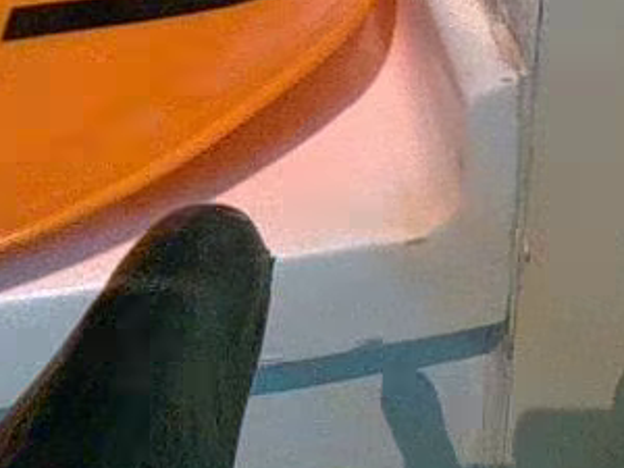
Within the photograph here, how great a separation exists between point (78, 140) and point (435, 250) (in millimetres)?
76

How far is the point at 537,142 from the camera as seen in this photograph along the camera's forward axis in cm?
15.2

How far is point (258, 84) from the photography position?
0.177 metres

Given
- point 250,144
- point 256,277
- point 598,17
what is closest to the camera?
point 256,277

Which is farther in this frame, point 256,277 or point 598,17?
point 598,17

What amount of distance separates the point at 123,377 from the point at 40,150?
120 millimetres

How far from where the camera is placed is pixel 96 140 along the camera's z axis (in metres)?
0.175

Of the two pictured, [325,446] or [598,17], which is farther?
[325,446]

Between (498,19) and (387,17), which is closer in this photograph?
(498,19)

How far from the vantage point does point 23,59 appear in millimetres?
206

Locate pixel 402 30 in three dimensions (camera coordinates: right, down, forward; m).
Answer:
(0.021, -0.048, 0.193)

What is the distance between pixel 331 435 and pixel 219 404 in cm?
15.8

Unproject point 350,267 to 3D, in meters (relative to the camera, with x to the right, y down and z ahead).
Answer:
(0.008, 0.006, 0.164)

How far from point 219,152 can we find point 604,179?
79mm

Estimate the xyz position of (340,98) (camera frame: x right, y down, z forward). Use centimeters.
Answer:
(0.6, -3.0, 18.5)

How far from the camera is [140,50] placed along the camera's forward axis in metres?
0.199

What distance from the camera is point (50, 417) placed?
65 mm

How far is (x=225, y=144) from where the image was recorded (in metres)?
0.181

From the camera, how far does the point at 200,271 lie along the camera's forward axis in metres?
0.082

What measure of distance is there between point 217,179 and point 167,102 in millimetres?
21

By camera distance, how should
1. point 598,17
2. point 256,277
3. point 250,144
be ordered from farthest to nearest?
point 250,144, point 598,17, point 256,277

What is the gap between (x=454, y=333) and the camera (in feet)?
0.665
